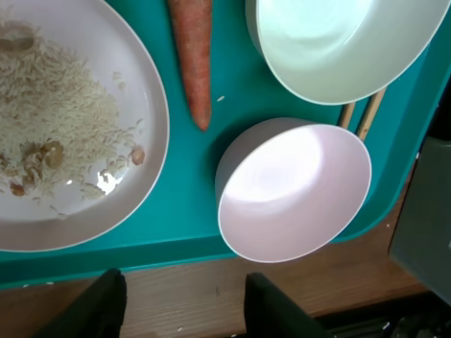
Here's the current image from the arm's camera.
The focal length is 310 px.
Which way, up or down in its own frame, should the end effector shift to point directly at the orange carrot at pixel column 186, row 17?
up
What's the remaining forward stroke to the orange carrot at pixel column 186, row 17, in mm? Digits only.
124
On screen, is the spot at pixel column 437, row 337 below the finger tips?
Yes.
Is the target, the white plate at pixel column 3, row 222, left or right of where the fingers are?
left
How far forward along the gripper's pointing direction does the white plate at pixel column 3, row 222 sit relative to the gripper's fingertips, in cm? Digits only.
12.0
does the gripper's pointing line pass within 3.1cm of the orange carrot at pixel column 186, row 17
No.
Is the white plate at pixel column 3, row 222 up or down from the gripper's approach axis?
down
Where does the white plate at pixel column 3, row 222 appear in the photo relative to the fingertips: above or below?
Above.
